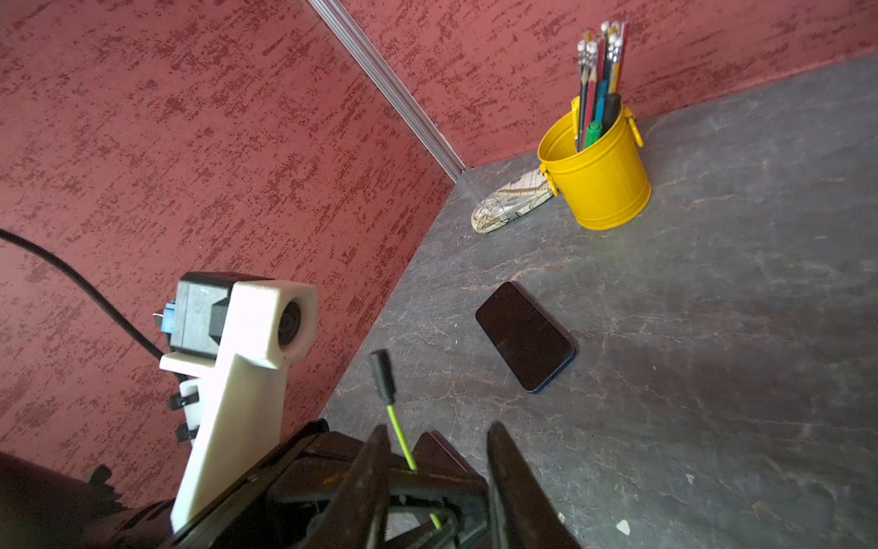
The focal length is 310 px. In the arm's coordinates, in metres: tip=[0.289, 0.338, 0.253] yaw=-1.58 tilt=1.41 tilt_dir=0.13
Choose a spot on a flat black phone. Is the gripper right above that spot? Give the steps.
Flat black phone: at (525, 335)
Going straight down, the gripper lands: below the image
Offset right in the image ≈ -0.047 m
Offset up in the image ≈ 0.205 m
Image right, in the arm's axes = (cos(yaw), sin(yaw)) = (cos(-1.58), sin(-1.58)) = (-0.009, -1.000)
Image up, in the arm's axes = (-sin(yaw), cos(yaw)) = (1.000, -0.009)
Move = offset right × image right + offset up × image up = -0.047 × (-0.009, -1.000) + 0.205 × (1.000, -0.009) = (0.205, 0.045) m
New position = tip + move = (0.289, 0.338) + (0.205, 0.045) = (0.494, 0.383) m
Distance to move = √(0.205² + 0.045²) = 0.210 m
Lined up (within 0.02 m)? 0.210 ≥ 0.02, so no
